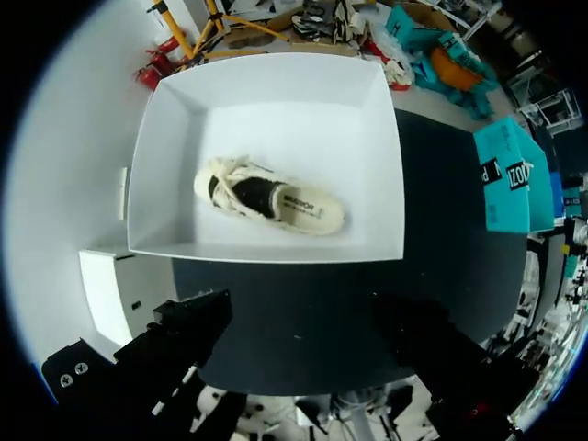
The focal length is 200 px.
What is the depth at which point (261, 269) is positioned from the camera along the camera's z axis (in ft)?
1.13

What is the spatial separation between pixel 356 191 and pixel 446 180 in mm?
238

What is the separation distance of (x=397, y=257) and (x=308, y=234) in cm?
14.7

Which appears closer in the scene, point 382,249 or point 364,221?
point 382,249

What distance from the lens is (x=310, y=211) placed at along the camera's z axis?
31.5cm

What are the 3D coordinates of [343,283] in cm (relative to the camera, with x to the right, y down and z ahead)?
(8.1, 10.7, 34.6)

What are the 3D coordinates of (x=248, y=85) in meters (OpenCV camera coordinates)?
(-0.095, -0.259, 0.281)

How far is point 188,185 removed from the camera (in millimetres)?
340

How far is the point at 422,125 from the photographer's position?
346mm

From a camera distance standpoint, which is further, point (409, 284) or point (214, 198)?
point (409, 284)

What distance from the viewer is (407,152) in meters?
0.35

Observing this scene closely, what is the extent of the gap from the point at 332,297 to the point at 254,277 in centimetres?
14.9

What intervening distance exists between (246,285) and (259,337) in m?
0.12

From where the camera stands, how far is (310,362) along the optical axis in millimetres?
348

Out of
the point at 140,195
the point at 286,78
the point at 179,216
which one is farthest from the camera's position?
the point at 179,216

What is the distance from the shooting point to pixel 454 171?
0.35m

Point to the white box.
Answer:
(277, 248)

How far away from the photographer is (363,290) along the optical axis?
34.7 centimetres
